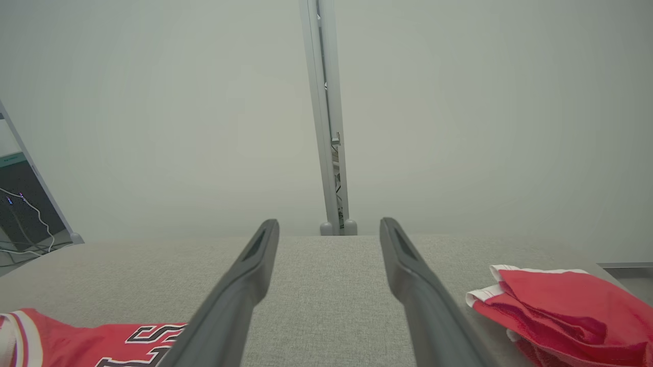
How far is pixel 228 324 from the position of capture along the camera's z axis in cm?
6.4

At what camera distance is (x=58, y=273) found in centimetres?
44.9

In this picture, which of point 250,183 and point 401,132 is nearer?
point 401,132

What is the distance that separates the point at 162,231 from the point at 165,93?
1.497 feet

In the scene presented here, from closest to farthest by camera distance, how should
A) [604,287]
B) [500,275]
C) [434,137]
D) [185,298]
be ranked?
1. [604,287]
2. [500,275]
3. [185,298]
4. [434,137]

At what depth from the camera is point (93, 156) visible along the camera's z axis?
0.777 m

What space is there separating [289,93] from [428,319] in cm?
65.8

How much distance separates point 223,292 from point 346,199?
26.41 inches

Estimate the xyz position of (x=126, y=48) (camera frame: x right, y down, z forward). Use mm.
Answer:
(-521, -405, 640)

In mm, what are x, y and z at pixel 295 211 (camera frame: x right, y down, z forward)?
(-91, 27, 765)

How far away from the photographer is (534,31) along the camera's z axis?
51.3 centimetres

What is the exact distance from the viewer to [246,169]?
0.731 metres

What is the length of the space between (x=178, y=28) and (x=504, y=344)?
2.822 feet

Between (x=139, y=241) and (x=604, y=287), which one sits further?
(x=139, y=241)

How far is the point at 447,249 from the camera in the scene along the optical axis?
1.262 feet

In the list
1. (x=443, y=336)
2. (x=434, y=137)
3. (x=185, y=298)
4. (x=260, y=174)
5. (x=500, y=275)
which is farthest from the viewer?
(x=260, y=174)

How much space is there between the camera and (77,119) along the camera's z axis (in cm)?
73.4

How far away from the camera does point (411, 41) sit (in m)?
0.558

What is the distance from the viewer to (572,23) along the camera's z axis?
0.495m

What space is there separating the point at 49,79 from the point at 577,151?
56.98 inches

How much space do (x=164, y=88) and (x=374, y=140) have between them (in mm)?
582

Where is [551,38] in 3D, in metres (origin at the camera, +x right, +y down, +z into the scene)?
(0.486, -0.351, 0.513)

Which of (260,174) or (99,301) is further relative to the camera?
(260,174)
